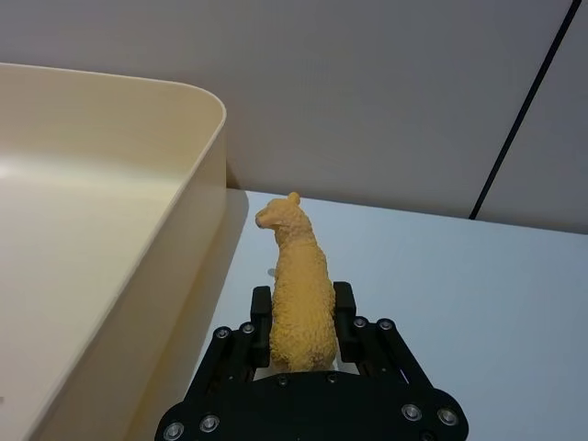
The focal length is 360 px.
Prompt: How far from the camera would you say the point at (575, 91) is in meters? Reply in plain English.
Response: Approximately 0.22 m.

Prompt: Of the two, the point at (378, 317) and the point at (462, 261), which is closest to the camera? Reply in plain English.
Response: Should be the point at (378, 317).

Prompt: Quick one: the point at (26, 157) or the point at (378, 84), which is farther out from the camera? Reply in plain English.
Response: The point at (26, 157) is farther.

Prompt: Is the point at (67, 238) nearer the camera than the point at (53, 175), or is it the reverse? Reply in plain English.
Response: The closer one is the point at (67, 238).

